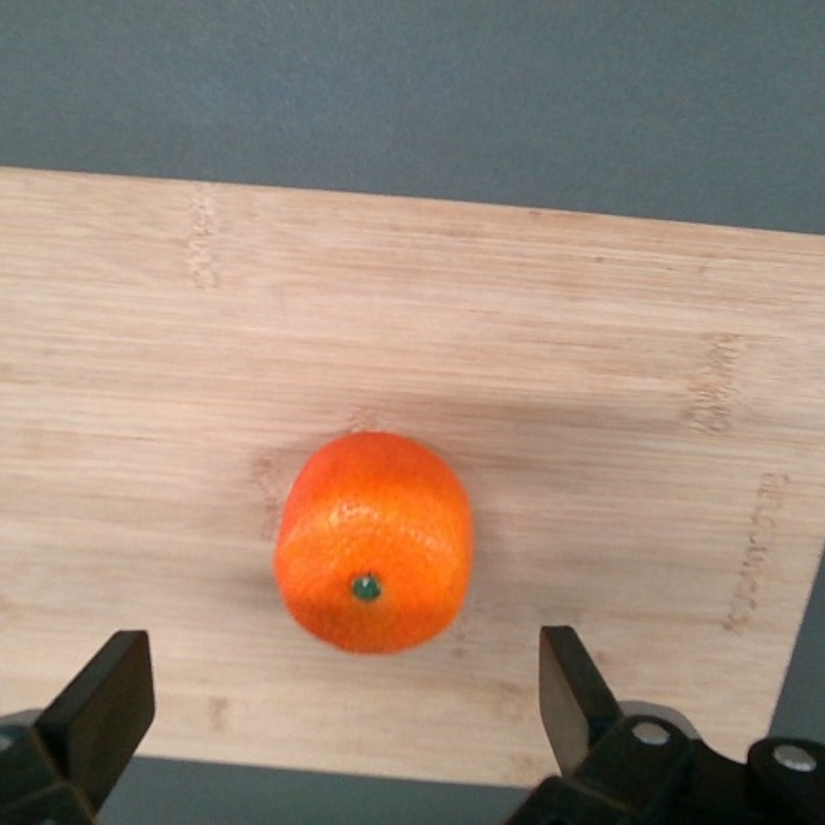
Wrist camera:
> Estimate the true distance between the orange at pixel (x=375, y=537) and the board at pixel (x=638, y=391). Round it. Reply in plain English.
Going straight from the orange at pixel (x=375, y=537) to the board at pixel (x=638, y=391) covers 4 inches.
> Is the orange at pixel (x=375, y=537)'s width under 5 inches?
yes
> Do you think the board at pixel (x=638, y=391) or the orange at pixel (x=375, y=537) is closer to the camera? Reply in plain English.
When the board at pixel (x=638, y=391) and the orange at pixel (x=375, y=537) are compared by distance to the camera, the closer is the orange.
